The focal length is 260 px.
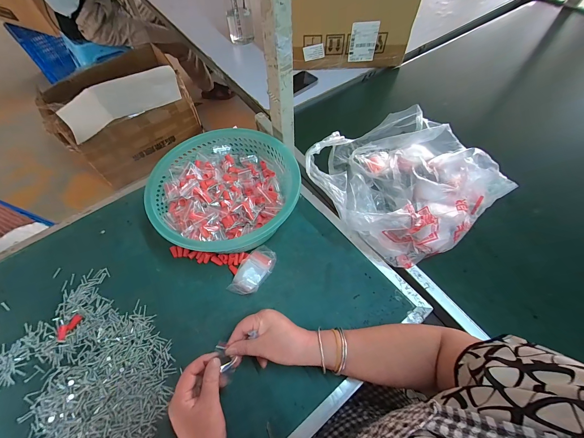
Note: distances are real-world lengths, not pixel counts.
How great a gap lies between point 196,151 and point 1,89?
216.8 centimetres

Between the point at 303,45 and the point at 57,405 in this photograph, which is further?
the point at 303,45

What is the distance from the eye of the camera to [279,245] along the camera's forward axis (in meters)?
0.514

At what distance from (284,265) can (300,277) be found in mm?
39

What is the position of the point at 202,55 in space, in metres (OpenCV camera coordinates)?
(-0.317, -0.576, 0.919)

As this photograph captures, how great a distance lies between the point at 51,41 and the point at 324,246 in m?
2.653

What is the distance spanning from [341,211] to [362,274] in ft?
0.423

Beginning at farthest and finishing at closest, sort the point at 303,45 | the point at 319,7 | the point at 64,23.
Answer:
the point at 64,23 > the point at 303,45 > the point at 319,7

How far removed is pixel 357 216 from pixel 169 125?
4.549ft

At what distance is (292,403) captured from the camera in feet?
1.268

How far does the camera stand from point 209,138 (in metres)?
0.553

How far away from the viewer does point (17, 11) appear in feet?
5.833

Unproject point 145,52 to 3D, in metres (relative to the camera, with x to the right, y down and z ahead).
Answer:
(-0.816, -0.928, 1.452)

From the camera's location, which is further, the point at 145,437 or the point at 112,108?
the point at 112,108

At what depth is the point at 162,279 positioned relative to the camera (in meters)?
0.488

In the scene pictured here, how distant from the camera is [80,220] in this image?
0.563 m

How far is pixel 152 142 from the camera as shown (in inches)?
57.07

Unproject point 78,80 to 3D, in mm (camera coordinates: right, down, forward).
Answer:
(-1118, -724, 1363)

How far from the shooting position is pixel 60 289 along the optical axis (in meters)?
0.481

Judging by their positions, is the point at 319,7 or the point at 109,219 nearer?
the point at 109,219

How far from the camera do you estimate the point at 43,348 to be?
42.8 centimetres

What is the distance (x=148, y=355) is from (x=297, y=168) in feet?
1.315

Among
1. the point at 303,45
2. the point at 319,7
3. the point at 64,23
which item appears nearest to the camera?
the point at 319,7
